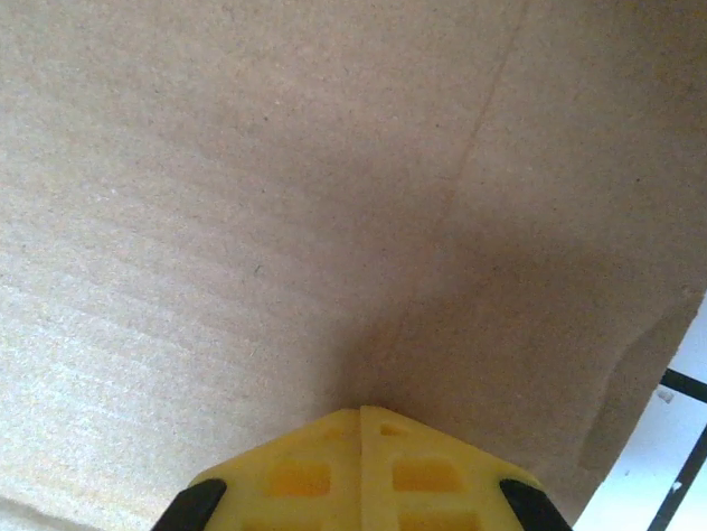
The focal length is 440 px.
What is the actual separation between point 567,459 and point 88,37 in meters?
0.13

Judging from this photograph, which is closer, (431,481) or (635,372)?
(431,481)

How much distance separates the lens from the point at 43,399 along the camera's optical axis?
3.78 inches

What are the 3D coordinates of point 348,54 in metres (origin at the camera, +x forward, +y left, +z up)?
(0.087, 0.001, 0.041)

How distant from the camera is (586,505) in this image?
10.0cm

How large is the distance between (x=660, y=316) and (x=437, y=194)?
2.13 inches

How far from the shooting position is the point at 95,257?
92mm

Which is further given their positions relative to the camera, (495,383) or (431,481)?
(495,383)

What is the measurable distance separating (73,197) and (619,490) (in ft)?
0.45

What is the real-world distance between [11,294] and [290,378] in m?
0.06

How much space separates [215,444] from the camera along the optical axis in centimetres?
9.8

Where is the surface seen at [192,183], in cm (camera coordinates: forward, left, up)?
(9.1, 3.3, 1.7)

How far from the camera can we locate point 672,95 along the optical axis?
0.283ft

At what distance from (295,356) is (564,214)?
0.06 m

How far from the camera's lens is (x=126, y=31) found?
8.7 cm

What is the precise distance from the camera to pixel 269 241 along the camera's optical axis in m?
0.09

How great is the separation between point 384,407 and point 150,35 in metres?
0.09

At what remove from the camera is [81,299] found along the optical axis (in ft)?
0.31

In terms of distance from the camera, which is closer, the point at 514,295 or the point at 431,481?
the point at 431,481

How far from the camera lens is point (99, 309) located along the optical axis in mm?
94

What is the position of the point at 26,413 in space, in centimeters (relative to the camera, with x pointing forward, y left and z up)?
(9.7, 7.3, -3.3)
